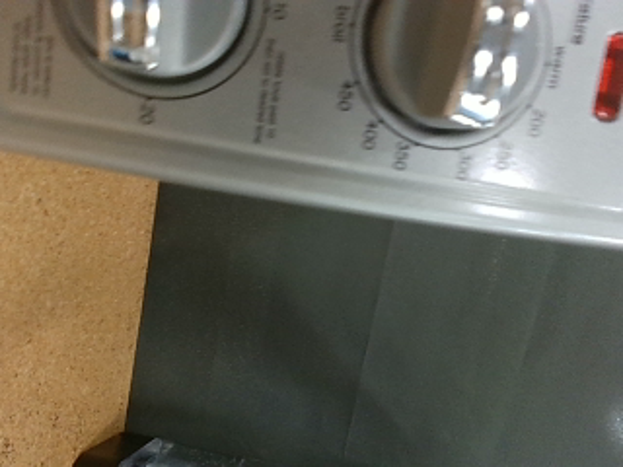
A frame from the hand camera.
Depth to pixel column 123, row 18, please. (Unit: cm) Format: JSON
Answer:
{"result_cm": 11}
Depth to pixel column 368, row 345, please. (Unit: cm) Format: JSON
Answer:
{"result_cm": 50}
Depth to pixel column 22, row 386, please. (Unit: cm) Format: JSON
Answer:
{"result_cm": 33}
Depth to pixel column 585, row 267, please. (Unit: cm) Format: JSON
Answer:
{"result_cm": 46}
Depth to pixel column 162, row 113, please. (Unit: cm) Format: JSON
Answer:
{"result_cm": 13}
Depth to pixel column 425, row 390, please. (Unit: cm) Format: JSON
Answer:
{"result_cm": 50}
